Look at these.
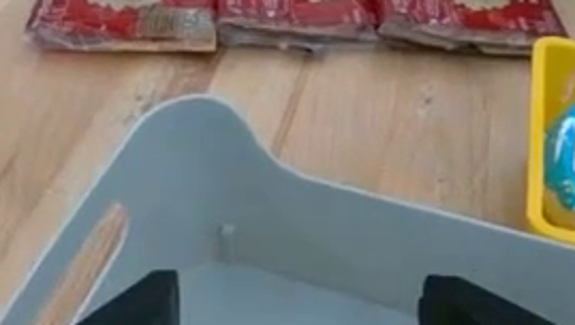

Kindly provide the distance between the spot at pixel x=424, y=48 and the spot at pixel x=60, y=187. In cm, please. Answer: approximately 20.8 cm
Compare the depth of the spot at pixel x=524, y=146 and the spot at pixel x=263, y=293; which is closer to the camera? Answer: the spot at pixel x=263, y=293
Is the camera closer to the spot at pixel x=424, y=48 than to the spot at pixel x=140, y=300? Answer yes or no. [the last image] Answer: no
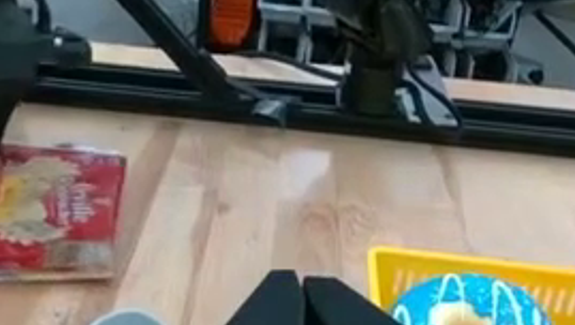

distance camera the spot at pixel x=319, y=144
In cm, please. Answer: approximately 62.2 cm
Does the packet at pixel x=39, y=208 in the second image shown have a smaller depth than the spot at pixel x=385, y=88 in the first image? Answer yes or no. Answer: no
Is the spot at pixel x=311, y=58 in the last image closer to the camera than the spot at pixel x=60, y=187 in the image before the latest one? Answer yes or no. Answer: no
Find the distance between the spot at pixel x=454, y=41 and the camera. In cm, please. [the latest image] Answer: approximately 220.3 cm
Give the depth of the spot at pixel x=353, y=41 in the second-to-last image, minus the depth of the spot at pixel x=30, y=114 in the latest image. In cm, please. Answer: -23.5 cm
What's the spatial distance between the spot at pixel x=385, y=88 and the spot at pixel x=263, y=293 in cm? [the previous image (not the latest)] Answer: approximately 14.4 cm
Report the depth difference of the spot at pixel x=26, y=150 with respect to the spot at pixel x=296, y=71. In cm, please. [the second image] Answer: approximately -22.1 cm
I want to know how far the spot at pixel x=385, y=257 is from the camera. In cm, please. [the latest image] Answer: approximately 38.6 cm
